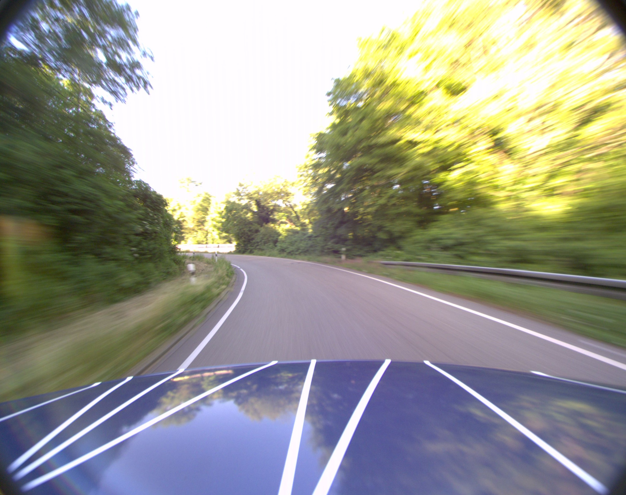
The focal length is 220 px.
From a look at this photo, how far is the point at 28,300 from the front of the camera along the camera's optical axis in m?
5.05

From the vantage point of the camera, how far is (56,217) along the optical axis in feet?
20.4

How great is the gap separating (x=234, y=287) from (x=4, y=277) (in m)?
5.97

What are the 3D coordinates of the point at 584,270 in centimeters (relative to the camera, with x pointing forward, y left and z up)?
(661, -812, -62)

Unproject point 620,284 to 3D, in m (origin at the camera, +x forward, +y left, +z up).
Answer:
(5.71, -7.94, -0.89)

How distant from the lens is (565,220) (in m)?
7.15

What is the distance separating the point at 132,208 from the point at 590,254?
61.0 feet

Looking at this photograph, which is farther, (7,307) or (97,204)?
(97,204)

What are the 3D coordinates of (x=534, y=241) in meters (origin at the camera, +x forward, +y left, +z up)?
(6.69, -6.69, 0.26)

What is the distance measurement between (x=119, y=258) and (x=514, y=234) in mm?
13824

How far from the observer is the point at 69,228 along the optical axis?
699cm

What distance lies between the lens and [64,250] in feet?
22.9

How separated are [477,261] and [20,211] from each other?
43.2ft

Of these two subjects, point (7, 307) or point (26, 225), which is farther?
point (26, 225)

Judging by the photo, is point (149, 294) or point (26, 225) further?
point (149, 294)

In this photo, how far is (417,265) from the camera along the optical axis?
9599 mm

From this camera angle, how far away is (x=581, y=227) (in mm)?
6475

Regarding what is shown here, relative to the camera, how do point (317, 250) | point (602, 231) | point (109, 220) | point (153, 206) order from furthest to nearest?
1. point (317, 250)
2. point (153, 206)
3. point (109, 220)
4. point (602, 231)

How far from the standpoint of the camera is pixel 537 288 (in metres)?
4.20

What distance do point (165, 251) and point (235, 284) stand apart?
23.2ft

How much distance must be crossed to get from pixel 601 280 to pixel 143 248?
1781cm

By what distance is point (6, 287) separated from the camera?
524cm

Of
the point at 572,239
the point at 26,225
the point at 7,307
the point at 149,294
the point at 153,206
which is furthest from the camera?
the point at 153,206
